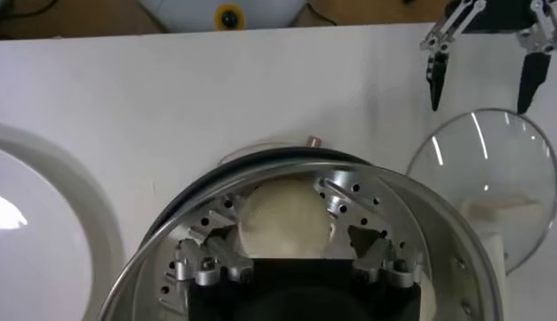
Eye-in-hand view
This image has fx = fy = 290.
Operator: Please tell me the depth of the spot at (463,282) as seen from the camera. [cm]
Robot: 24 centimetres
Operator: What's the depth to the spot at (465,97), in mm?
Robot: 439 millimetres
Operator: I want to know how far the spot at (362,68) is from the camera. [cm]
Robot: 41 centimetres
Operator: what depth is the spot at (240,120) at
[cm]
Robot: 38 centimetres
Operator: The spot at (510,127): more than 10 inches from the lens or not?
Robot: yep
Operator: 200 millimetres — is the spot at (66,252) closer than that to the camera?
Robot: nope
